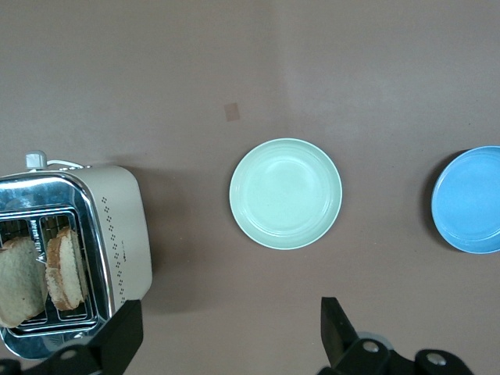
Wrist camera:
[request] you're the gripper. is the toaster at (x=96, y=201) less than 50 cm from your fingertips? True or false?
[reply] true
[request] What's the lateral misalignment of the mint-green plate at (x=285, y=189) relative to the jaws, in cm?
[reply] right 6.9 cm
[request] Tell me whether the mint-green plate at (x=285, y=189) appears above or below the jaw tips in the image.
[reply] above
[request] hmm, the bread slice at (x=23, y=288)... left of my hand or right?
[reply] left
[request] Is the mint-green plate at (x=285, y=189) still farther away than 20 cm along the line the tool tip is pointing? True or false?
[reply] true
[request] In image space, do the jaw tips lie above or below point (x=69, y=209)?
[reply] below
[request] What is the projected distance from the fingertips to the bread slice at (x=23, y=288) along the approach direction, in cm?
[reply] ~21.1 cm
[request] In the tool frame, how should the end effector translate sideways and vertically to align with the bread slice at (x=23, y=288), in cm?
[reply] left 28.1 cm and down 8.1 cm
